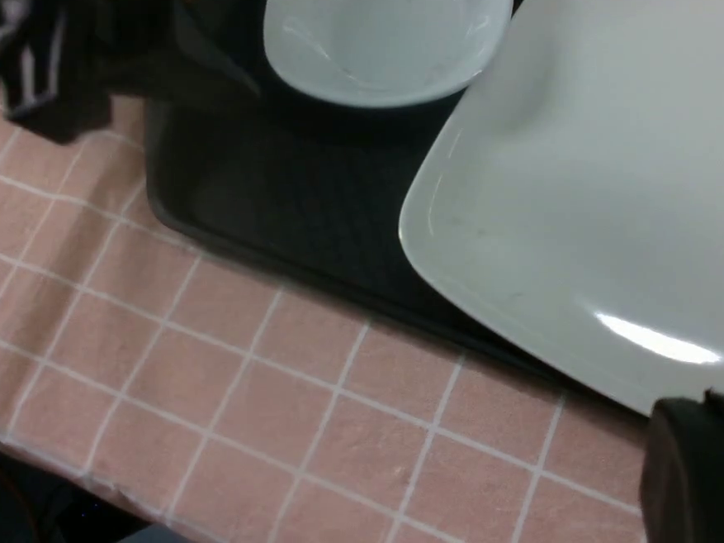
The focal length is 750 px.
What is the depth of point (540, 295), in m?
0.343
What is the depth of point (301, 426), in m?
0.343
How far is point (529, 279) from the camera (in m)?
0.347
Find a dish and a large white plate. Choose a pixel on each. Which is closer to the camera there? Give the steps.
Dish: pixel (388, 16), depth ≈ 41.2 cm
Large white plate: pixel (670, 215), depth ≈ 34.8 cm
Compare the depths: 34.8 < 41.2
Closer: large white plate
